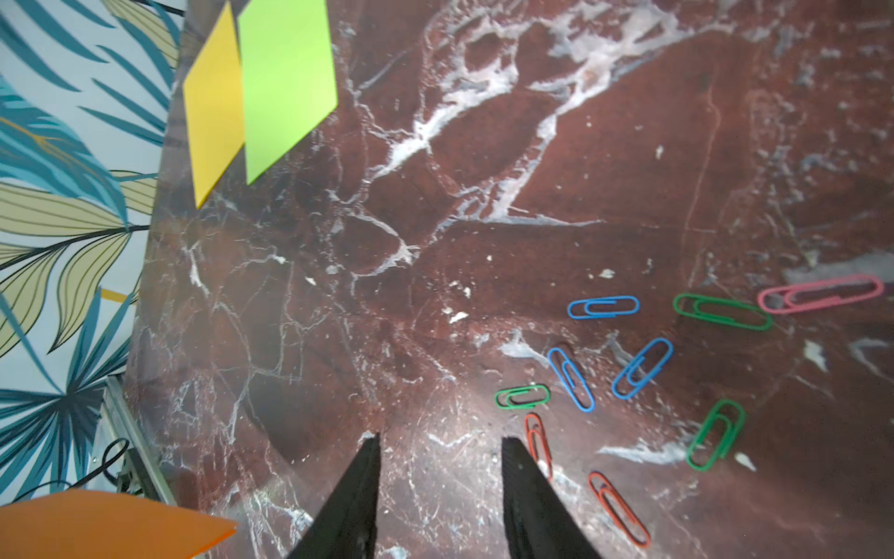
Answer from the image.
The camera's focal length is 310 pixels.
Is the fingertip distance to the lime green document located at (290,96) shorter than 0.5m? Answer yes or no.
yes
Is the fingertip distance to the small green paperclip located at (715,416) shorter than 0.05m? Answer yes or no.
no
